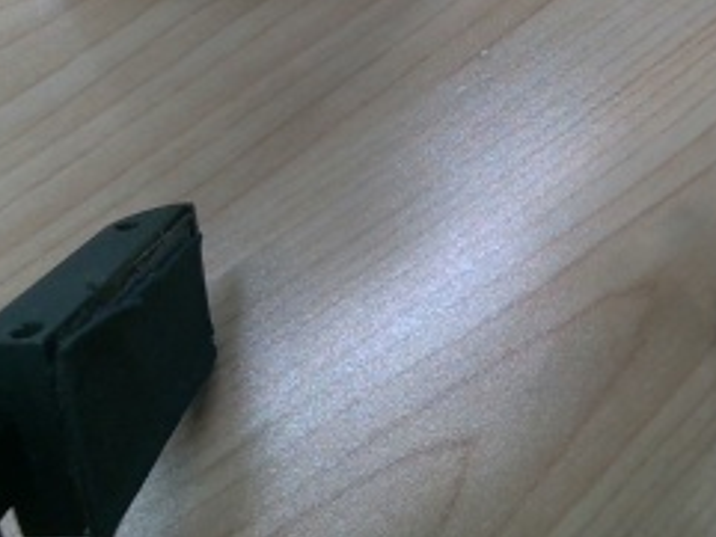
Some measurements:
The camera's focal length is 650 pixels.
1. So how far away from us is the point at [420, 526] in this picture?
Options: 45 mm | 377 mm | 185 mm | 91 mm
91 mm
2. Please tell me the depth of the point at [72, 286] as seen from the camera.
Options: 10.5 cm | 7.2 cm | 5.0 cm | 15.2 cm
7.2 cm
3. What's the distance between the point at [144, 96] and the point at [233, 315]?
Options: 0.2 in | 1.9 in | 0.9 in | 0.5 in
1.9 in
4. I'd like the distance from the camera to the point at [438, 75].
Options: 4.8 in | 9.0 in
4.8 in
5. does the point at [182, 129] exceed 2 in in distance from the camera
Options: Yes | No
Yes
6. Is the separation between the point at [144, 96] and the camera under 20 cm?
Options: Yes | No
Yes
